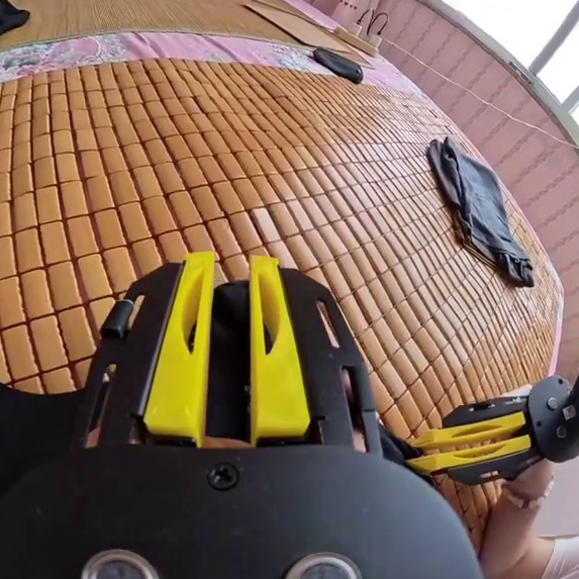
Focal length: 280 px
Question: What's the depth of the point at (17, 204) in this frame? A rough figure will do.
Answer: It's 0.18 m away.

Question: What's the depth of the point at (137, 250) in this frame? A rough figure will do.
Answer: It's 0.23 m away.

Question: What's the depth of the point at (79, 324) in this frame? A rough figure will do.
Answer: It's 0.18 m away.

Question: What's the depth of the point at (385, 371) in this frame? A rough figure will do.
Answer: It's 0.31 m away.

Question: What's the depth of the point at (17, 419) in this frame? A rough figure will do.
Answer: It's 0.13 m away.

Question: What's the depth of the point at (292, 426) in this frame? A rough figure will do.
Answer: It's 0.07 m away.

